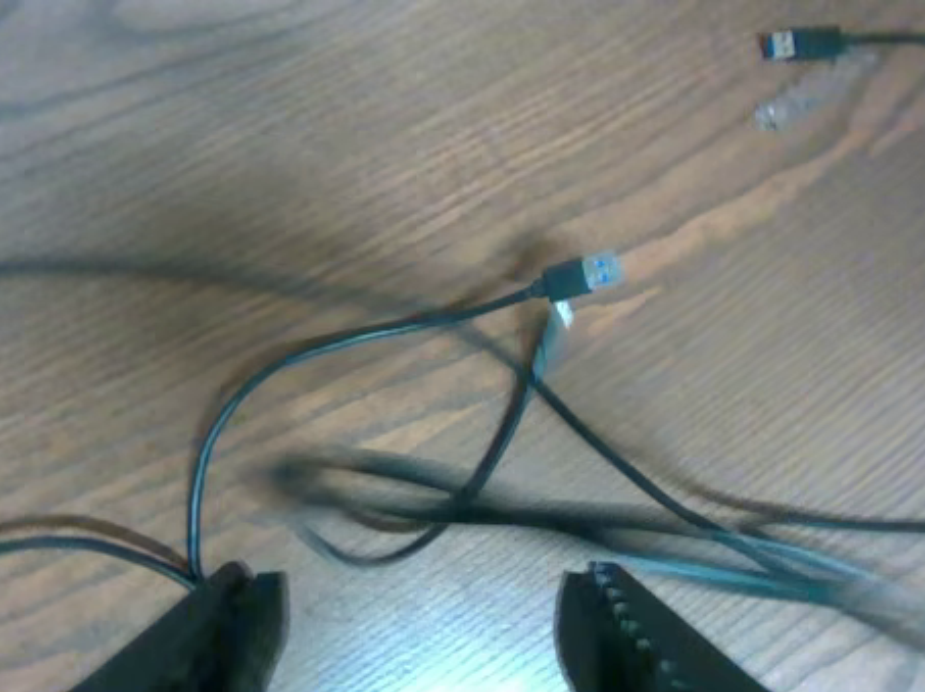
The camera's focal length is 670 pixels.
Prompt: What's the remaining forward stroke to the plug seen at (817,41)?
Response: 31.4 centimeters

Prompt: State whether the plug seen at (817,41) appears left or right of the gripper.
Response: right

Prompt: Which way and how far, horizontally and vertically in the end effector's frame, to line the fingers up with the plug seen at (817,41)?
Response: right 20.7 centimeters, then up 7.4 centimeters

